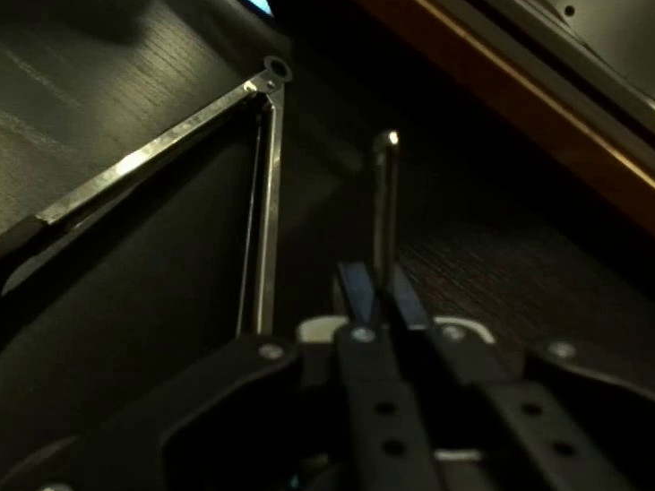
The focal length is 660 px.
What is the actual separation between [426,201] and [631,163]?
0.641 feet

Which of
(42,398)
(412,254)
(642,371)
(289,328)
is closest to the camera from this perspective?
(642,371)

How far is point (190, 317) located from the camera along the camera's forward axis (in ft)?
0.87

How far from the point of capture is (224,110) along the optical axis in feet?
1.12

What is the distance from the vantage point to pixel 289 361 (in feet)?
0.39

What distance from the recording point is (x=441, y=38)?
1.692 feet

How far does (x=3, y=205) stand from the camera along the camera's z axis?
24.6 centimetres

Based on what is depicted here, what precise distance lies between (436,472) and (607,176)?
1.619 feet

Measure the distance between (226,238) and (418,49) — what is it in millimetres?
290

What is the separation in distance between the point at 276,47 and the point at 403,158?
0.12m

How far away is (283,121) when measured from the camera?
0.40 meters

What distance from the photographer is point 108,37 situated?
13.98 inches

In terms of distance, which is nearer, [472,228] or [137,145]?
[137,145]

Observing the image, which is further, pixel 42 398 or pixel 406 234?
pixel 406 234

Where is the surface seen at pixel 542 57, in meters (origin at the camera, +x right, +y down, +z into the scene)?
(0.164, -0.145, 0.530)

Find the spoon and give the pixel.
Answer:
(388,204)

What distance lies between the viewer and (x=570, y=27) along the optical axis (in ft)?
1.78

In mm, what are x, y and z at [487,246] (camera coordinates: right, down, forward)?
(102, 1, 440)
